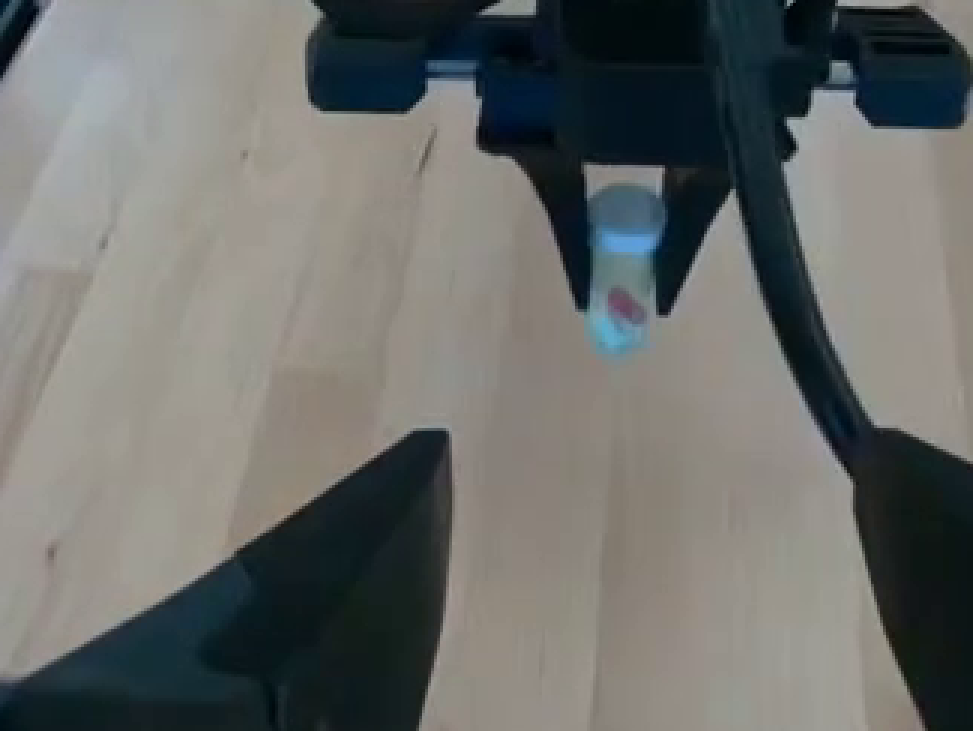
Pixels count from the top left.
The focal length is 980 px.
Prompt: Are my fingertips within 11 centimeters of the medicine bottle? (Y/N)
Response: N.

